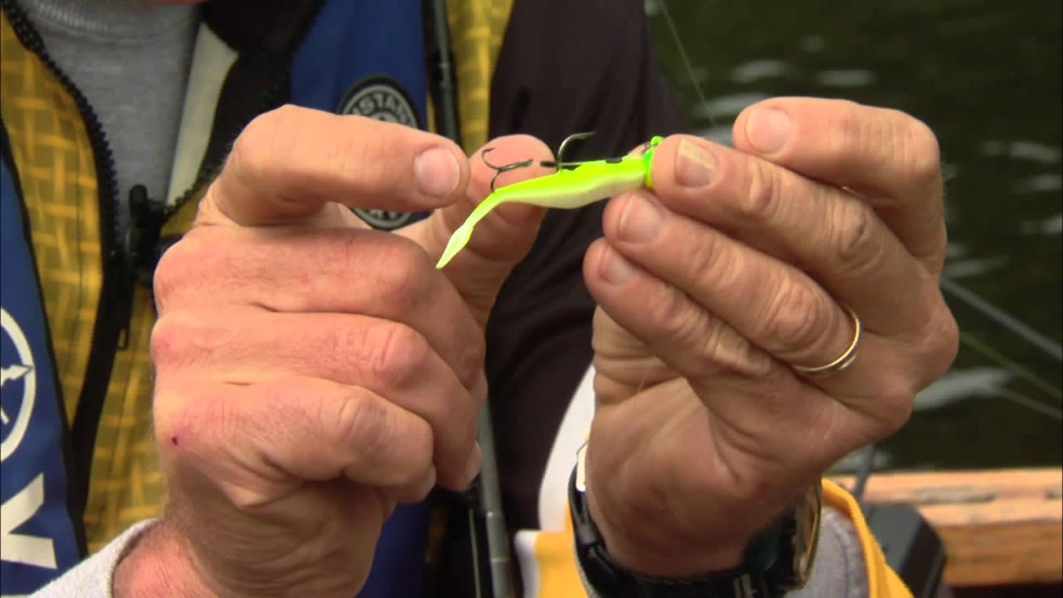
- Please give distance of the gold wedding ring seen at <842, 358> from the spot at <89, 375>.
- Roughly 0.34 m
- What's the distance to the spot at <58, 100> from the camera position?
- Roughly 0.81 m
- Assess if the gold wedding ring is at a larger distance from the camera than the spot at <89, 375>.
- Nope
- Report the point-to-point distance between the spot at <395, 96> and the chartreuse paddle tail lure seen at <559, 186>.
- Roughly 0.29 m
- Let me know whether the chartreuse paddle tail lure seen at <559, 186> is farther from the camera than 0.2 m.
- Yep
- Estimate the real-world distance between the spot at <143, 227> and the spot at <58, 100>.
- Roughly 0.06 m
- How far is the spot at <143, 227> from where the picture was taken?
- Roughly 0.82 m
